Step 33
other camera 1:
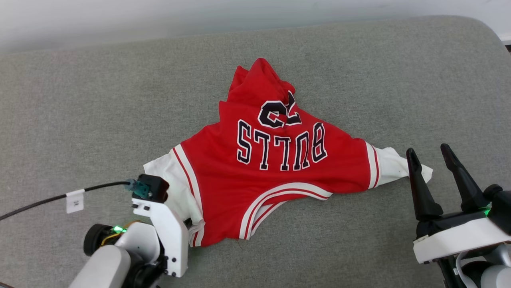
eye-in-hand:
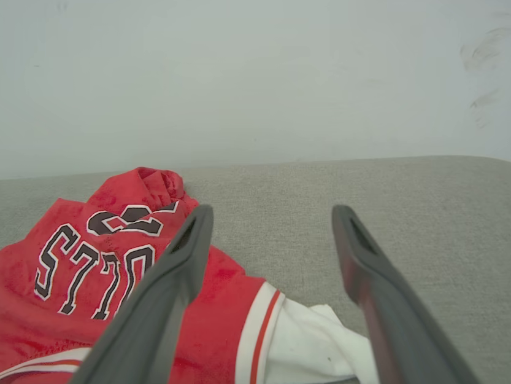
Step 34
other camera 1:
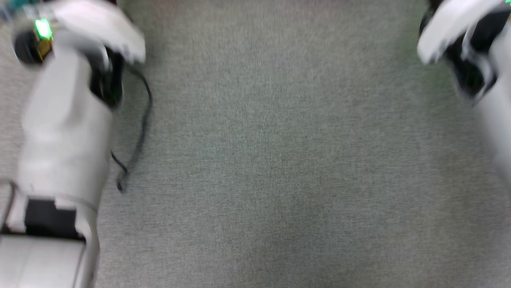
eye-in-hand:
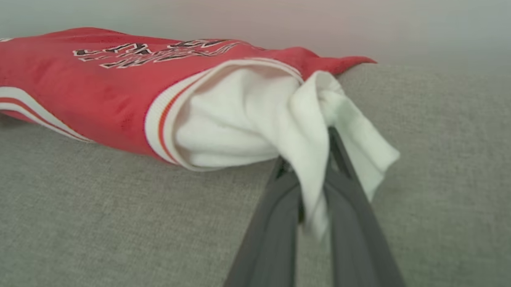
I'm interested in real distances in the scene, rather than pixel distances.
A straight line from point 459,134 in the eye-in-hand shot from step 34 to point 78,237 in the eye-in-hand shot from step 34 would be 0.226 metres long.
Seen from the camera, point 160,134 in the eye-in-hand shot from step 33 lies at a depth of 0.660 metres.
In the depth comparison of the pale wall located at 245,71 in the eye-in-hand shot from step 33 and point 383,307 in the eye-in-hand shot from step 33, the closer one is point 383,307 in the eye-in-hand shot from step 33.
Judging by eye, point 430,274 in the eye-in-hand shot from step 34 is 0.130 metres from the camera.
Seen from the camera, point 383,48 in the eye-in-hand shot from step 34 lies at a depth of 0.363 metres.
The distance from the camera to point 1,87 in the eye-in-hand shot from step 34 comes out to 0.221 metres.
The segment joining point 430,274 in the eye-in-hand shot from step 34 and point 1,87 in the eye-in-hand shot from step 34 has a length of 0.281 metres.
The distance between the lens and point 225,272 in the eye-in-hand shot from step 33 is 0.248 metres.
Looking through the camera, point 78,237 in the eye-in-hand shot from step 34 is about 0.183 metres away.
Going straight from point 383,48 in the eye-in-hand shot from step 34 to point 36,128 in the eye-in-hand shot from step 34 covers 0.364 metres.
